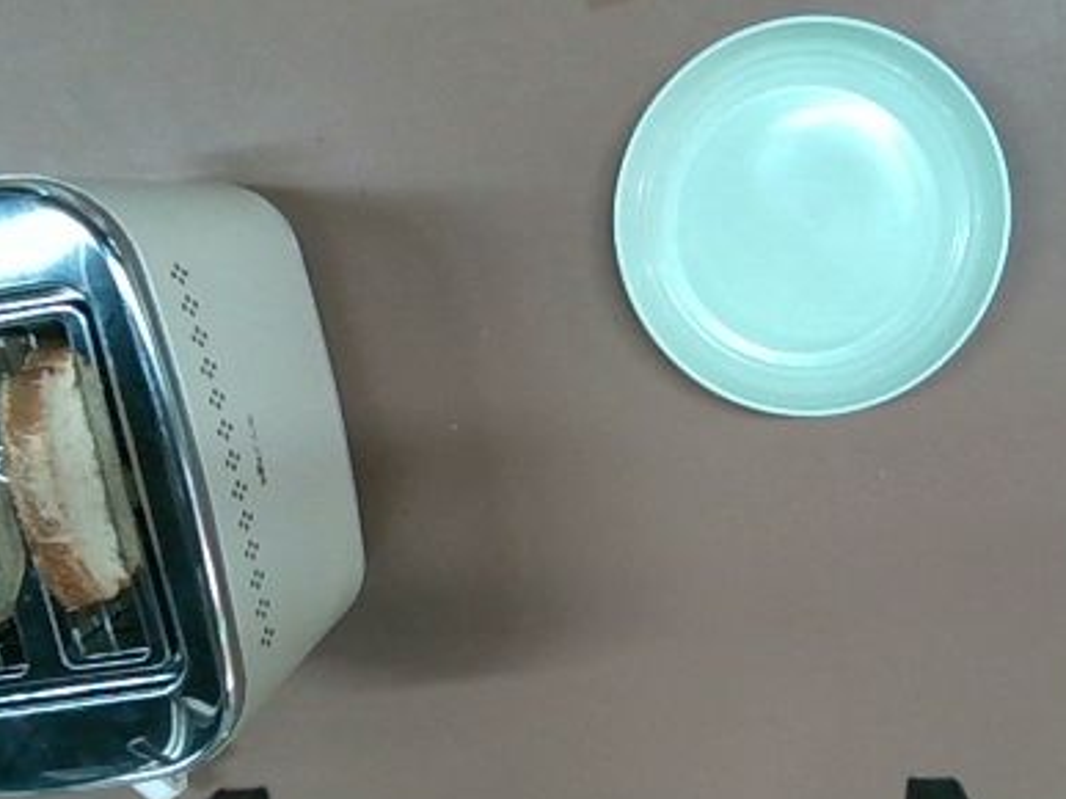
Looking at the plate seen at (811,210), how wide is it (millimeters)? 199 mm wide.
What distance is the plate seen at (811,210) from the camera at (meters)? Somewhere near 0.553 m.
